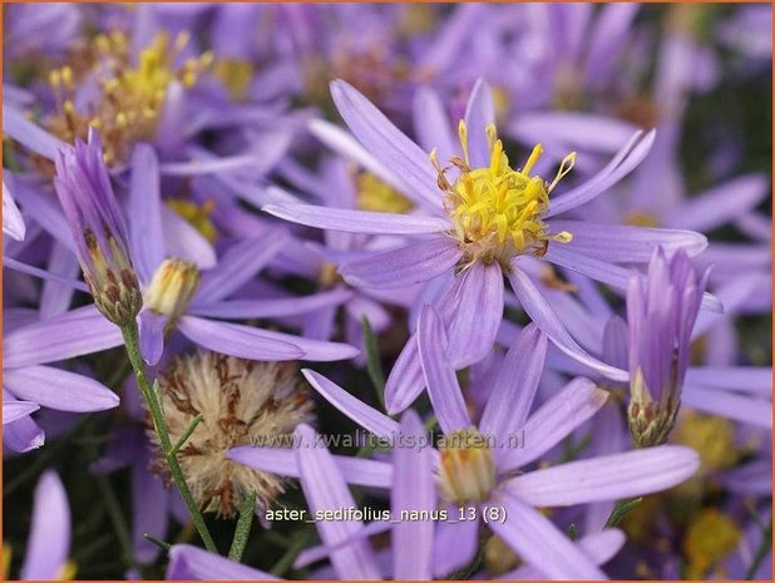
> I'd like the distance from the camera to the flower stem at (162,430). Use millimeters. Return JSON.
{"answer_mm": 97}
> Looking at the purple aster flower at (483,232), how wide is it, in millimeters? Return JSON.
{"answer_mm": 28}
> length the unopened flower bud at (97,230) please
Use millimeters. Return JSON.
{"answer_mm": 11}
